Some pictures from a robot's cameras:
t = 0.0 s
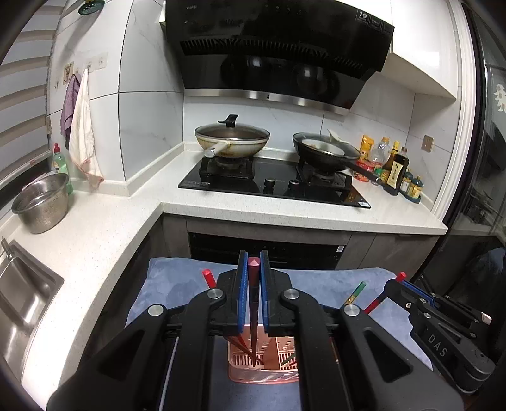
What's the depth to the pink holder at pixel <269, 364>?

I'd estimate 24.8 centimetres.

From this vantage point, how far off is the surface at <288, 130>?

Roughly 102.1 centimetres from the viewpoint.

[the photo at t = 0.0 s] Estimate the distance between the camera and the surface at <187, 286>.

Maybe 39.4 centimetres.

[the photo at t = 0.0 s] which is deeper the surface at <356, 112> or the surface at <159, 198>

Looks like the surface at <356, 112>.

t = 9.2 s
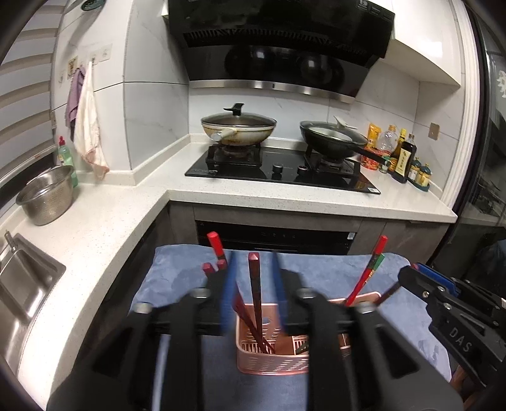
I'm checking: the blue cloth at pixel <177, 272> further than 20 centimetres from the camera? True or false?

True

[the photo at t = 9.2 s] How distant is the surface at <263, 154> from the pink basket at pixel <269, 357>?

Roughly 87.3 centimetres.

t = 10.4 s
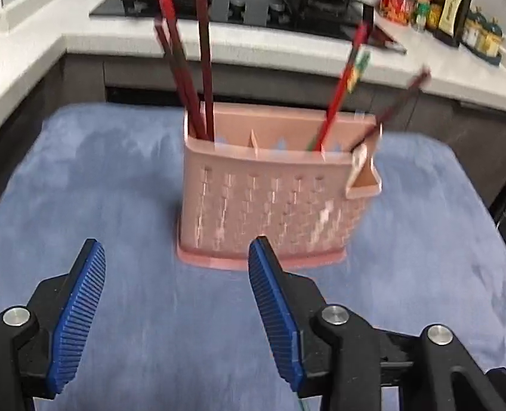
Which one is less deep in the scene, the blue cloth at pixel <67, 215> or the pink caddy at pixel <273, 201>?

The pink caddy, I think.

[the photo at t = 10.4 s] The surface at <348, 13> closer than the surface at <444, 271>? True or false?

False

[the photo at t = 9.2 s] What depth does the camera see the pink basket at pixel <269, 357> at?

Roughly 15.1 centimetres.

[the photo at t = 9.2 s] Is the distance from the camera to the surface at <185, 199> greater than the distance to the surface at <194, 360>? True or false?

True

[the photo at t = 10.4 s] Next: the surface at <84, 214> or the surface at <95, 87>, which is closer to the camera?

Closer: the surface at <84, 214>

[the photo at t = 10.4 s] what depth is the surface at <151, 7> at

That's 73.9 centimetres.

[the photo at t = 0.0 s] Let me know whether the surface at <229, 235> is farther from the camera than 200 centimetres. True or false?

False

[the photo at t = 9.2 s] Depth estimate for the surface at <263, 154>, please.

I'd say 92.5 centimetres.

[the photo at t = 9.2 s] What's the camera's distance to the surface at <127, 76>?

Maybe 40.8 centimetres.

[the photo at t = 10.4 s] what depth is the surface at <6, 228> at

Close to 34.1 centimetres.

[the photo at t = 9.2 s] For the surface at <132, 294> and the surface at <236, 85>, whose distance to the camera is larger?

That's the surface at <236, 85>.

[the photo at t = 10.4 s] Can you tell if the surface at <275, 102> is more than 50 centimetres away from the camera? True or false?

True

